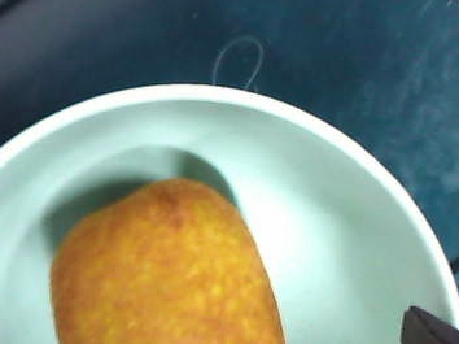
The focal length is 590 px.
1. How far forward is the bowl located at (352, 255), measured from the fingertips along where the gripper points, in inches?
~1.7 in
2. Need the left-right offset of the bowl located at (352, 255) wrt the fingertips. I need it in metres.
right 0.045 m
